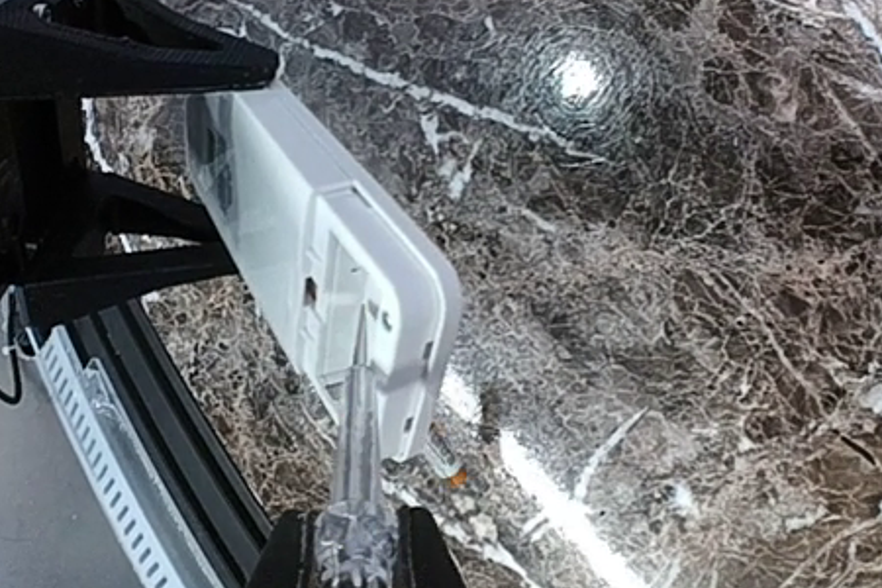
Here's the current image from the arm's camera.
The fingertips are 17.4 cm off the tabletop.
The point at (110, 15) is 16.3 cm above the tabletop.
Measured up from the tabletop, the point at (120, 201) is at 12.8 cm.
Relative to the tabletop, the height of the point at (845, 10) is 0.0 cm.
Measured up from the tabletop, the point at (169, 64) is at 16.3 cm.
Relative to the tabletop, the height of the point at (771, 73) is 0.0 cm.
